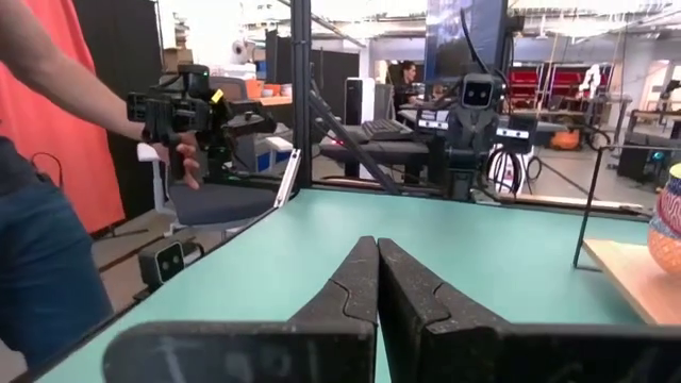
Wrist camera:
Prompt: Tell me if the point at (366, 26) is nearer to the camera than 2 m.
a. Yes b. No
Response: b. No

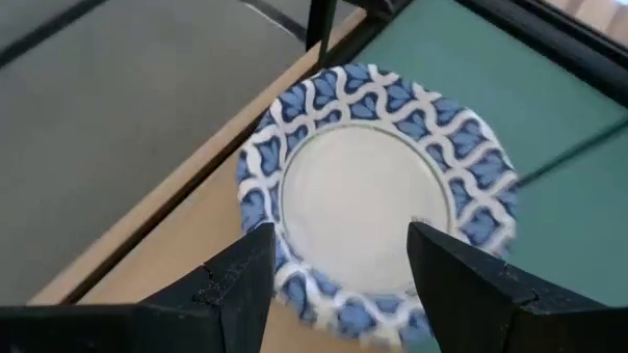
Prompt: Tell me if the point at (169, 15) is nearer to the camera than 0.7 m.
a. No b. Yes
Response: a. No

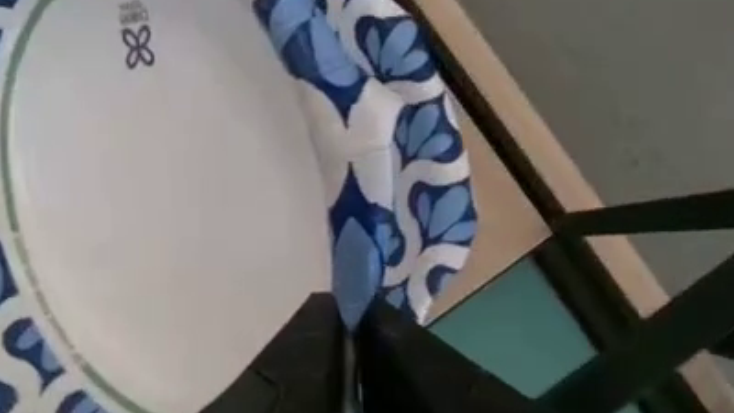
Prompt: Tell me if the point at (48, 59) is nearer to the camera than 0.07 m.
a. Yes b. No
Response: b. No

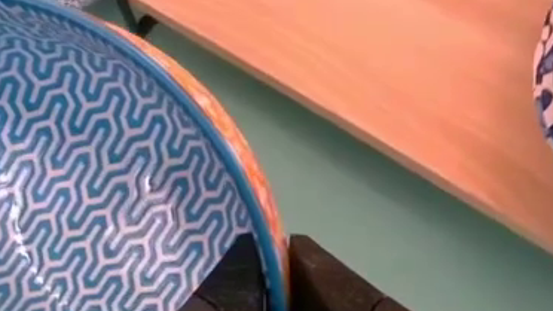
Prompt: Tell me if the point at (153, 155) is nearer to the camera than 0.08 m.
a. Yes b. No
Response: b. No

